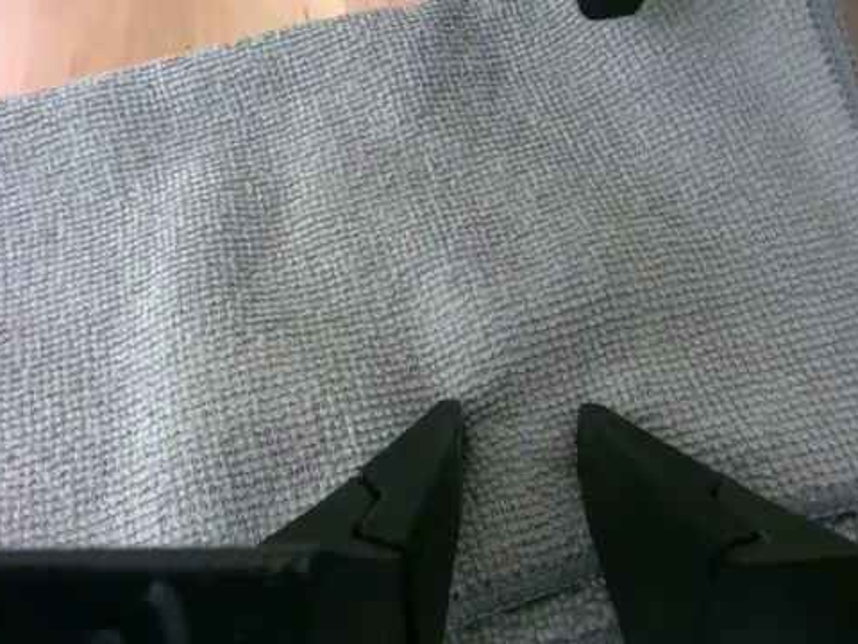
The straight-line distance between the gripper tips and the grey towel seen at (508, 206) is 0.044 m.
